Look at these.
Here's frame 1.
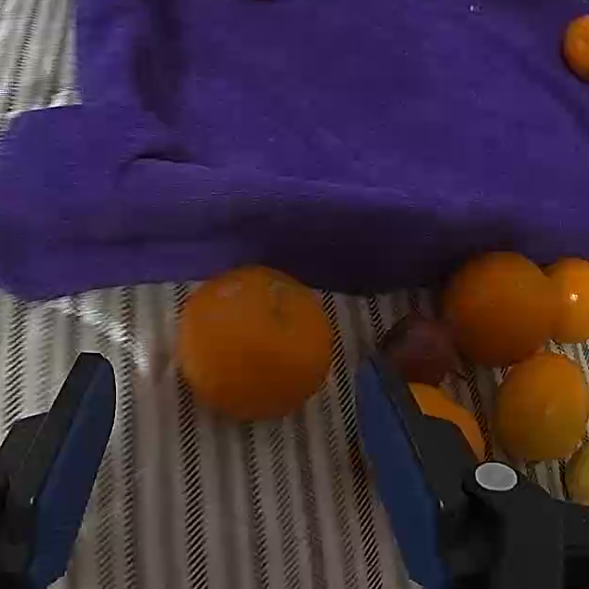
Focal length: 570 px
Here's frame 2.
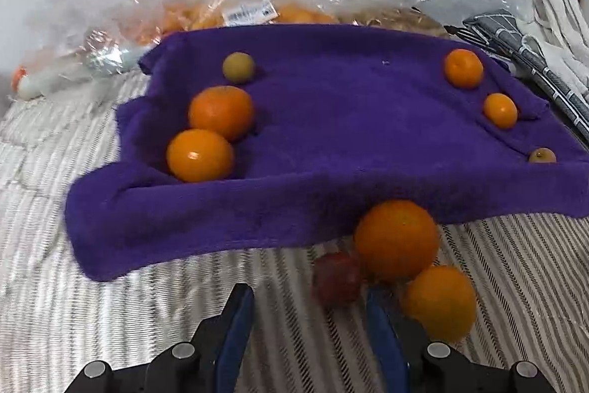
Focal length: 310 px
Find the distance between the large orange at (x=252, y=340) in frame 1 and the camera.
13 cm

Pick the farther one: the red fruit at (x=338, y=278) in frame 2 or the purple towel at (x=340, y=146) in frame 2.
The purple towel

